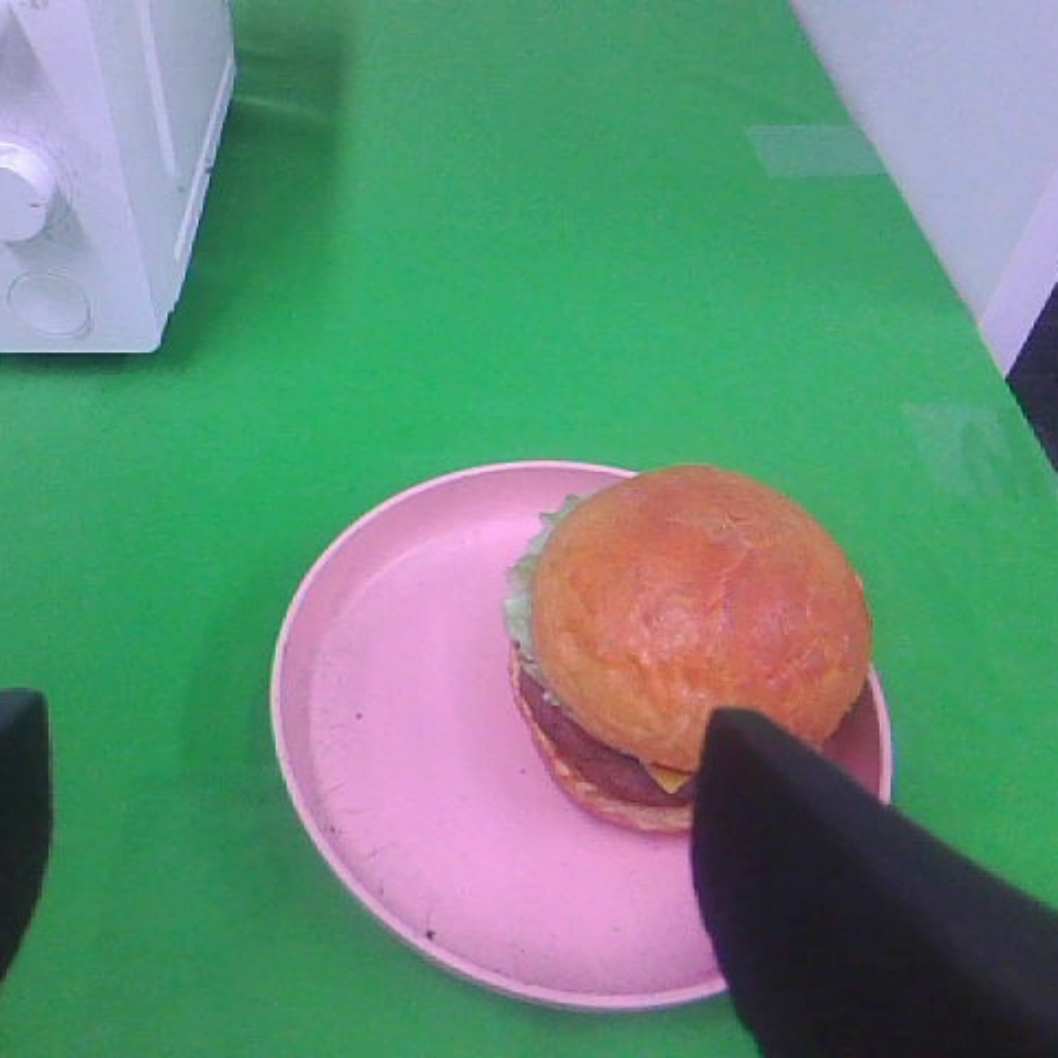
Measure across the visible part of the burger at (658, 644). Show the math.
True span ≈ 11.0 cm
Edge pixels: (530, 725), (829, 538)
Span in the image = √((829 − 530)² + (725 − 538)²) = 353 px
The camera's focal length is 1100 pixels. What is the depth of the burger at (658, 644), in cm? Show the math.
Distance from the camera = focal length × true span / span in the image = 1100 × 11.0 / 353 = 34.3 cm
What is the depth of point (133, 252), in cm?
47.6
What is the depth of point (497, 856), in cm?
35.9
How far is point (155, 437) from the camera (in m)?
0.500
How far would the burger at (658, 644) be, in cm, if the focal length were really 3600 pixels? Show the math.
Distance from the camera = focal length × true span / span in the image = 3600 × 11.0 / 353 = 112.2 cm
